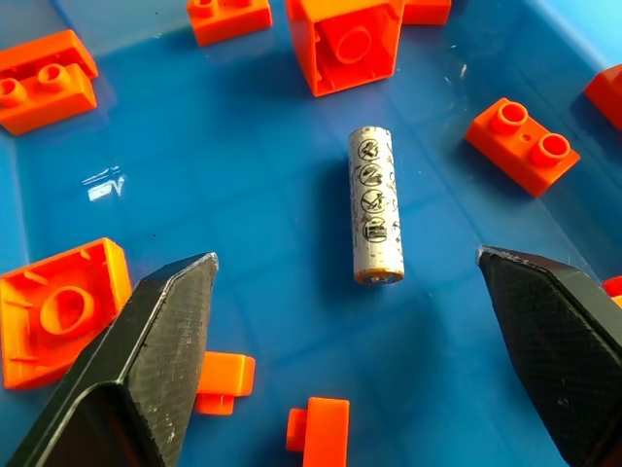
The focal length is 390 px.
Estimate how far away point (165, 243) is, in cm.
12.2
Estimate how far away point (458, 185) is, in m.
0.124
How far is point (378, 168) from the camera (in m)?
0.113
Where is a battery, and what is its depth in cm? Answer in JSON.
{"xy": [376, 233], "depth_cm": 10.5}
